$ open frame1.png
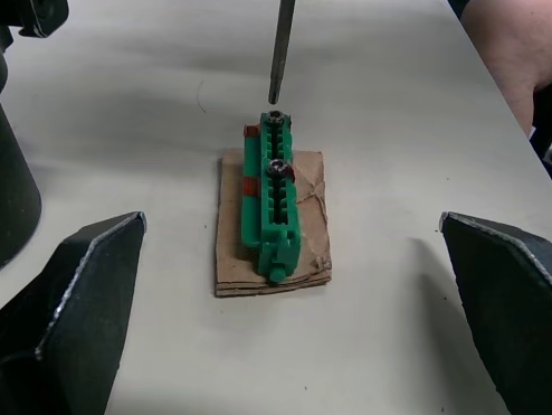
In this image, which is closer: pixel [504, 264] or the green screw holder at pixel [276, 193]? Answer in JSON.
{"value": "pixel [504, 264]"}
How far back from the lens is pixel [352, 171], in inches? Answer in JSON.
{"value_in": 5.2}
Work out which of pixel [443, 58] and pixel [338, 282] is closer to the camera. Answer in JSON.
{"value": "pixel [338, 282]"}
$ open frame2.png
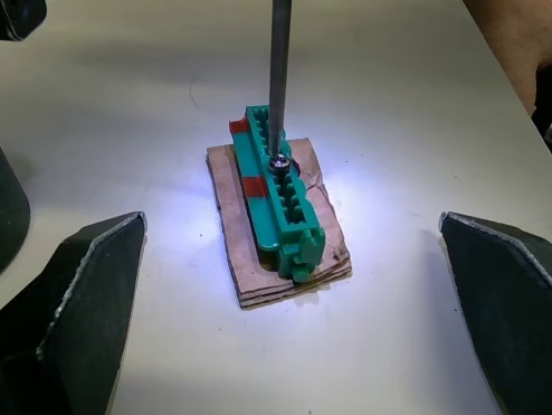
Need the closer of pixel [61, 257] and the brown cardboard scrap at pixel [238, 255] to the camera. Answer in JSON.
{"value": "pixel [61, 257]"}
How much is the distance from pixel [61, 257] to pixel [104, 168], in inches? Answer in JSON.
{"value_in": 2.2}
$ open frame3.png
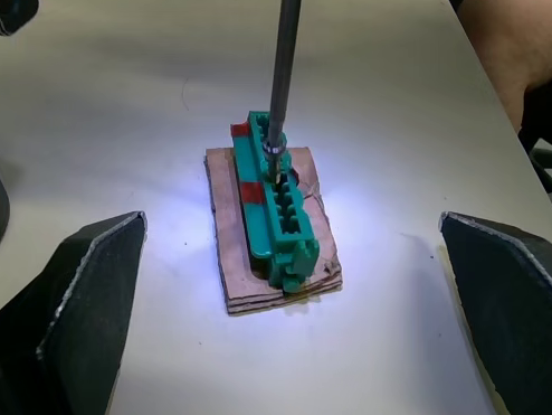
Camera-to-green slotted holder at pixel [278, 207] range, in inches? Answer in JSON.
{"value_in": 3.8}
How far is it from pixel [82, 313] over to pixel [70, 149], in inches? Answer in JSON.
{"value_in": 2.9}
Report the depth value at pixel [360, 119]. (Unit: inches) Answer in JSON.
{"value_in": 5.7}
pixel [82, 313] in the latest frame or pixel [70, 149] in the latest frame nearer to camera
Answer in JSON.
{"value": "pixel [82, 313] in the latest frame"}
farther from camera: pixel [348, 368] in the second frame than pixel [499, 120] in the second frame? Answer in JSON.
{"value": false}
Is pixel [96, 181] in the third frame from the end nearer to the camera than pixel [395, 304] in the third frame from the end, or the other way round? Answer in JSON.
{"value": "pixel [395, 304] in the third frame from the end"}
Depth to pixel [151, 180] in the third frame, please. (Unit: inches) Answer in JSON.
{"value_in": 4.7}
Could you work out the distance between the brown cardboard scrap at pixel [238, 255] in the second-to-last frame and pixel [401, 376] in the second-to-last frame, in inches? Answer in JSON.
{"value_in": 1.7}
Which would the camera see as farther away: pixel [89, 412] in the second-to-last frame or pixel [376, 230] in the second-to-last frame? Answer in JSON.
{"value": "pixel [376, 230] in the second-to-last frame"}
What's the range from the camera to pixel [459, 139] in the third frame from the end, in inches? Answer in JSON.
{"value_in": 5.8}
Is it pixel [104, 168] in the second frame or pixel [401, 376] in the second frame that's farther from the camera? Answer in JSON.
{"value": "pixel [104, 168] in the second frame"}
